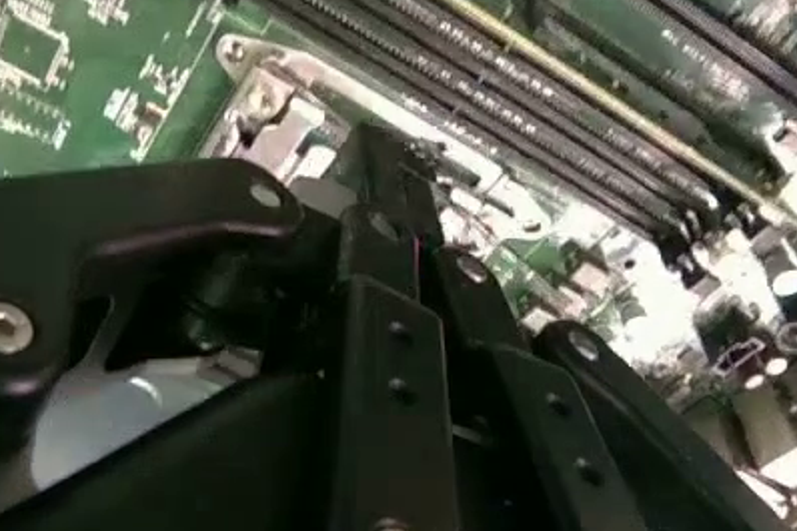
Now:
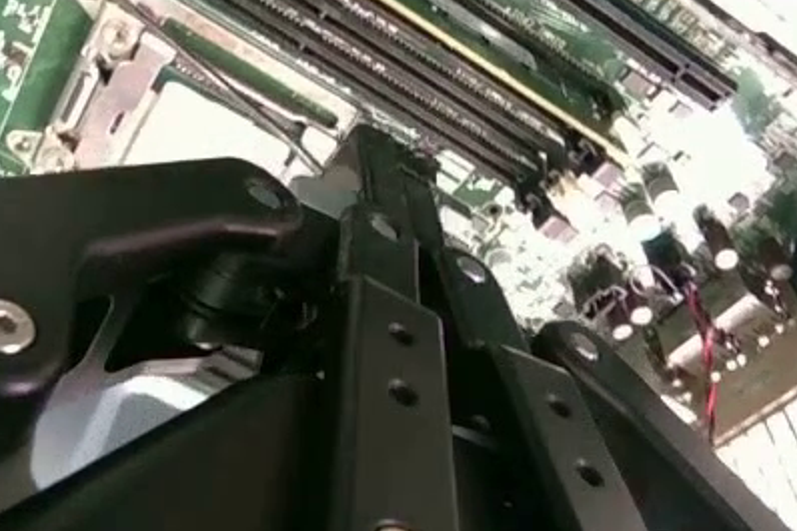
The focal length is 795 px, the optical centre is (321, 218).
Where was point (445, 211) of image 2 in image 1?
[585, 267]
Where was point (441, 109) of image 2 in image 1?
[588, 168]
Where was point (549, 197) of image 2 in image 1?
[698, 256]
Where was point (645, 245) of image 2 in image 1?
[784, 298]
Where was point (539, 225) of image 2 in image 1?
[690, 285]
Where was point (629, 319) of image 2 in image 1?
[763, 370]
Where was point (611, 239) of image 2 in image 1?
[745, 291]
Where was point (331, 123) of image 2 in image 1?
[474, 182]
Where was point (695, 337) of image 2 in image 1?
out of view
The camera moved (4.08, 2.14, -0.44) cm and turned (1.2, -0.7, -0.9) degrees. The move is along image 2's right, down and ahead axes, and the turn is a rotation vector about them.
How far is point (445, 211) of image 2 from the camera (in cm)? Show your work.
Same point in image 1: (585, 267)
Lens distortion: small
Without the rotation = (585, 267) rotated by (-1.2, 0.7, 0.9) degrees = (595, 288)
Shift in x = 595 - 445 = 150 px
Pixels from centre = 595 - 321 = 274 px
Depth = (focal length * move right - pixels from centre * move ahead) / shift = (795 * 4.08 - 274 * (-0.44)) / 150 = (3243.6 - (-120.56)) / 150 = 3364.16 / 150 = 22.4 cm
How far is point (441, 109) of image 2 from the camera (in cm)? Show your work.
Same point in image 1: (588, 168)
Lens distortion: small
Without the rotation = (588, 168) rotated by (-1.2, 0.7, 0.9) degrees = (599, 189)
Shift in x = 599 - 441 = 158 px
Pixels from centre = 599 - 321 = 278 px
Depth = (focal length * move right - pixels from centre * move ahead) / shift = (795 * 4.08 - 278 * (-0.44)) / 158 = (3243.6 - (-122.32)) / 158 = 3365.92 / 158 = 21.3 cm
